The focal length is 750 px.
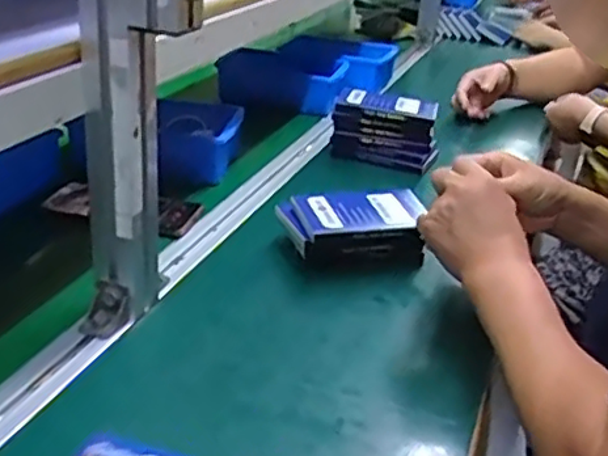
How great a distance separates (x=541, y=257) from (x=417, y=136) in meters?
0.356

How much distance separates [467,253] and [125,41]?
0.302 m

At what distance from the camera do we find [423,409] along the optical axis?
565 mm

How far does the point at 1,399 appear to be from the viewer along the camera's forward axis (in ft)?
1.829

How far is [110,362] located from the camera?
0.602m

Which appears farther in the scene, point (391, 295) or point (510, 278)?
point (391, 295)

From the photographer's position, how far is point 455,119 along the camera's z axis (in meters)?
1.216

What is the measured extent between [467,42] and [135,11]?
133.1cm

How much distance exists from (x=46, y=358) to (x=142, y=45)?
257mm

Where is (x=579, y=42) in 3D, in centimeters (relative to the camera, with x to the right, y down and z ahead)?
(21.2, -14.3, 56.5)

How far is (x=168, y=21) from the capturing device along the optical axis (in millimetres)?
521

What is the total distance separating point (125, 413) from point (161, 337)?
0.094m

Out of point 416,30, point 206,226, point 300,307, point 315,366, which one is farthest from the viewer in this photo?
point 416,30

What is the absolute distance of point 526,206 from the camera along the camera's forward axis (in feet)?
2.381

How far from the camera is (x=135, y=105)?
57.0 centimetres

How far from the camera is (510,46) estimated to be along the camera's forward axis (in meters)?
1.782

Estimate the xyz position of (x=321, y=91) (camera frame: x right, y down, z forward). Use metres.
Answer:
(0.028, -0.212, 1.159)

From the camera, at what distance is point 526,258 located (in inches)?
22.85

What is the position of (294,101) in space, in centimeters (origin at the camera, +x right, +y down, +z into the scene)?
(-1.5, -20.1, 119.3)

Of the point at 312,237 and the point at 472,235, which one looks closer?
the point at 472,235

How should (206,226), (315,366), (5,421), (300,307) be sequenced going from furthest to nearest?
1. (206,226)
2. (300,307)
3. (315,366)
4. (5,421)

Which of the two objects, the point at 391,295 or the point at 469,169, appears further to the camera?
the point at 391,295

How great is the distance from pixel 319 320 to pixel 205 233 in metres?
0.203
